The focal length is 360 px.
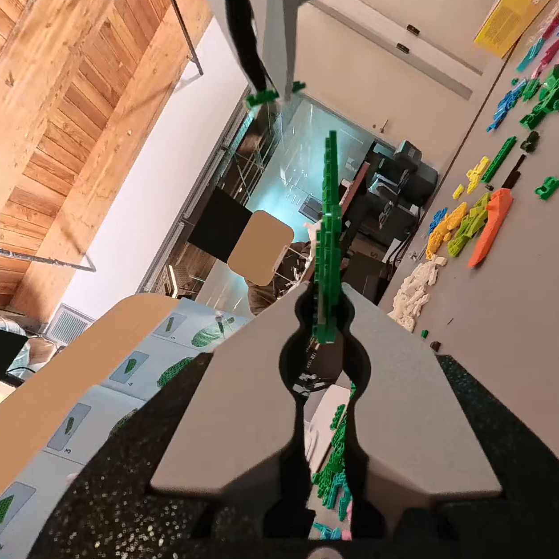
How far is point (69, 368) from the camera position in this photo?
0.509 meters

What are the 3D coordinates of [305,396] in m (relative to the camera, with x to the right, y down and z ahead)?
(0.089, 0.400, 1.151)

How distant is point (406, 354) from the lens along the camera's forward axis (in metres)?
0.090

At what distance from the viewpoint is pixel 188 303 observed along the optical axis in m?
0.629

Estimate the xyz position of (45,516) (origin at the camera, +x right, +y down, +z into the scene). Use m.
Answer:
(-0.231, 0.240, 0.360)

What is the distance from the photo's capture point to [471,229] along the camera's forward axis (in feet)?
1.051

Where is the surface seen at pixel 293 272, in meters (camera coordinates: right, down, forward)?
(0.089, -0.017, 1.960)

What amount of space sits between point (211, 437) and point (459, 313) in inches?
9.72

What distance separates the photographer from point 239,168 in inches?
170.30

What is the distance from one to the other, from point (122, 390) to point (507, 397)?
17.88 inches

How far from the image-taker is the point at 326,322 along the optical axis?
124 mm

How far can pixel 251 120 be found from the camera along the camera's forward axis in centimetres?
437.5

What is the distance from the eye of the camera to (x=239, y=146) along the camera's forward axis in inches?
171.45

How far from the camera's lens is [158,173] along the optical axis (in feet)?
13.864
